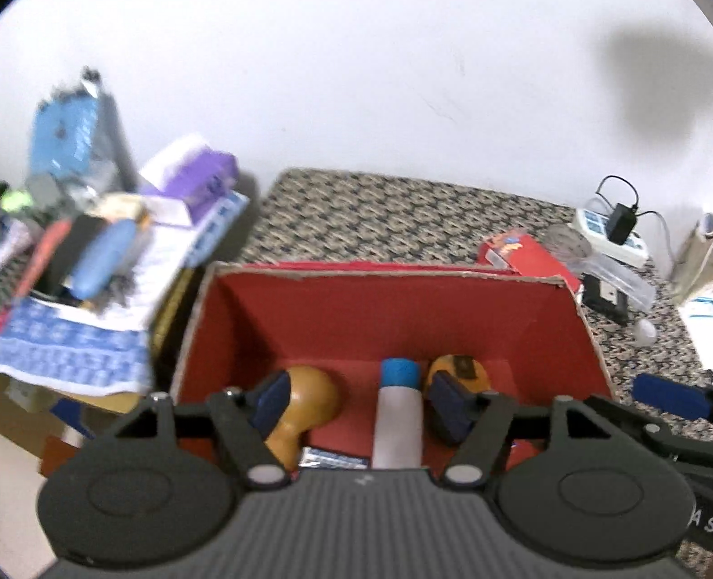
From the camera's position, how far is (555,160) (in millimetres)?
543

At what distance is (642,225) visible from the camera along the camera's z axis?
606mm

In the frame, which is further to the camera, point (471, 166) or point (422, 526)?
point (471, 166)

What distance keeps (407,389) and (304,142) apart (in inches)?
18.76

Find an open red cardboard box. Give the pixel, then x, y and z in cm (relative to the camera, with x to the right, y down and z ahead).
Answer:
(392, 310), at (3.0, 1.8, 27.5)

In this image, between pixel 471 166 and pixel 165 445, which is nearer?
pixel 165 445

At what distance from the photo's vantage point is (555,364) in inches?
10.13

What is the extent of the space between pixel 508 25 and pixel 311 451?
64.0cm

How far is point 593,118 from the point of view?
46.1cm

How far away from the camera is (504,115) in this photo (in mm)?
499

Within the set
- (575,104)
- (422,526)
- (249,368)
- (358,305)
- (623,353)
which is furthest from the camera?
(575,104)

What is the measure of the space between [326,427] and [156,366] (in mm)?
212

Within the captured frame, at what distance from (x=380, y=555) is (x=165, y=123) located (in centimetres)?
72.7

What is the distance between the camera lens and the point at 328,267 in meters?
0.241

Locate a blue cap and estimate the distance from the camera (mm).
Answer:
(401,373), 302 mm

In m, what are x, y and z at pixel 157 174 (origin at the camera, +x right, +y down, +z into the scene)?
(-0.306, -0.177, 0.429)

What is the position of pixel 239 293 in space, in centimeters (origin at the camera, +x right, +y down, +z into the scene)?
(-9.1, 0.3, 25.3)

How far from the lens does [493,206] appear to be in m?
0.563

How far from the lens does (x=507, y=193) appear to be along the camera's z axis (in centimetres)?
60.1
